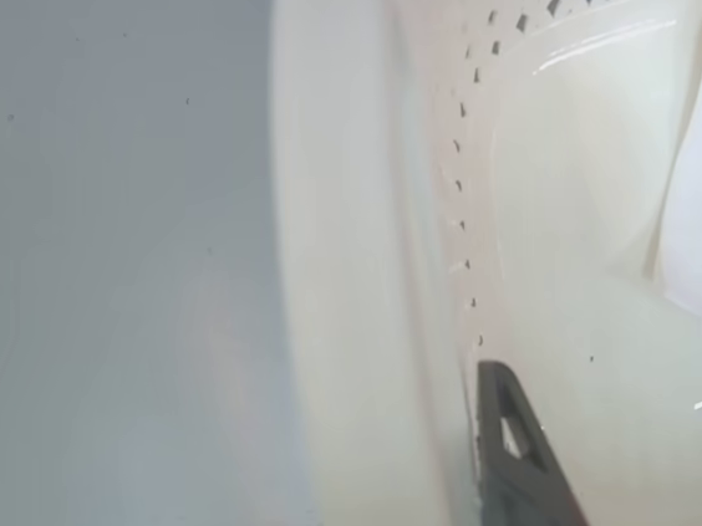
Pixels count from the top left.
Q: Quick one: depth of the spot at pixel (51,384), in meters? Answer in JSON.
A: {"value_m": 0.223}
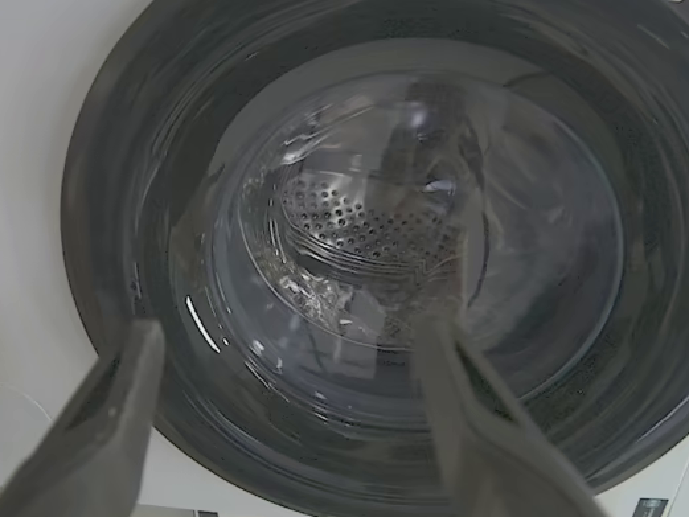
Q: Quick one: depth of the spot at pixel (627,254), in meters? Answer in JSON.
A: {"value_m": 0.474}
